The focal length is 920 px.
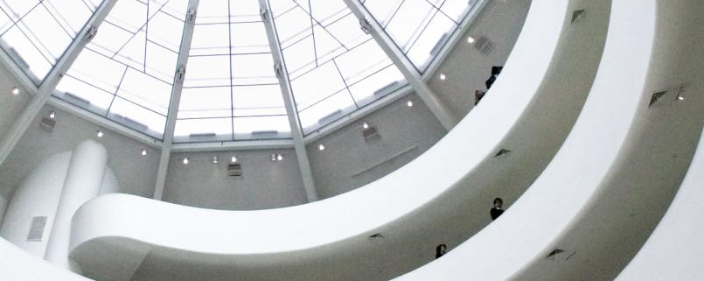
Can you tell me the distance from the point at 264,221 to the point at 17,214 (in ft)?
22.4

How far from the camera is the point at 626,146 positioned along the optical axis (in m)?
16.3

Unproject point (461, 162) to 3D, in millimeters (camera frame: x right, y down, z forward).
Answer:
(2508, 520, 21745)

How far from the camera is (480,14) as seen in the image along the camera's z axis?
24.8m

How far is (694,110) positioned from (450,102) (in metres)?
10.0

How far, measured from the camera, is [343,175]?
27.1 m

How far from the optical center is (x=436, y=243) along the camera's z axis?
2316 cm

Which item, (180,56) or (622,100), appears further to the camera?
(180,56)

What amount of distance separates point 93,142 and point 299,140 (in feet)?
19.7

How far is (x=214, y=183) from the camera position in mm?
27388

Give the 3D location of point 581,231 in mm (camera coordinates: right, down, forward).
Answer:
(4228, 1705, 17523)

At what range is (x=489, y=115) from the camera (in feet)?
71.0

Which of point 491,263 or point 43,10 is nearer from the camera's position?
point 491,263

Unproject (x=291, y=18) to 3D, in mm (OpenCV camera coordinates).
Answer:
(-1788, -3518, 26781)

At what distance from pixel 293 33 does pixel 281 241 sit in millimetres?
6817

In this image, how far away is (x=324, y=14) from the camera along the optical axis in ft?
87.5

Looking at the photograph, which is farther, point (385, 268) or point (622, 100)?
point (385, 268)

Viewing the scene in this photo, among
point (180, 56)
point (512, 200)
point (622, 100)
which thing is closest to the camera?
point (622, 100)

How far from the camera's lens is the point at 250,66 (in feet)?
89.5

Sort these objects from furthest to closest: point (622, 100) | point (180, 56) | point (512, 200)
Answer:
point (180, 56), point (512, 200), point (622, 100)

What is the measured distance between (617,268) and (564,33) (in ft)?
15.7

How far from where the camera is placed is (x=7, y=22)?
2422 centimetres

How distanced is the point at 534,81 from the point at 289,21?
358 inches
